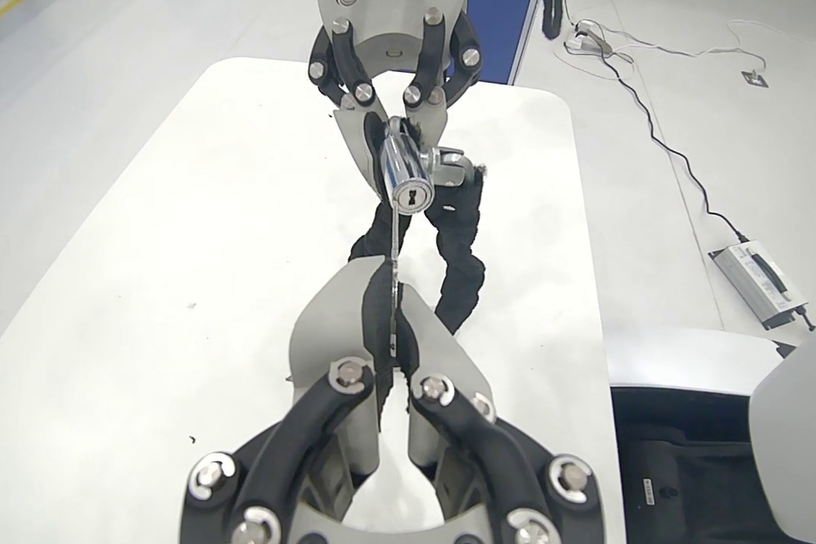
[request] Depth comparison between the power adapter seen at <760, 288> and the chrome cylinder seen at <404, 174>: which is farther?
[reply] the power adapter
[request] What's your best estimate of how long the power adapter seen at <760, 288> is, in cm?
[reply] It measures roughly 27.2cm.
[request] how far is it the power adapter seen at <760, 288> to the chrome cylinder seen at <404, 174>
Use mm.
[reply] Around 1382mm.
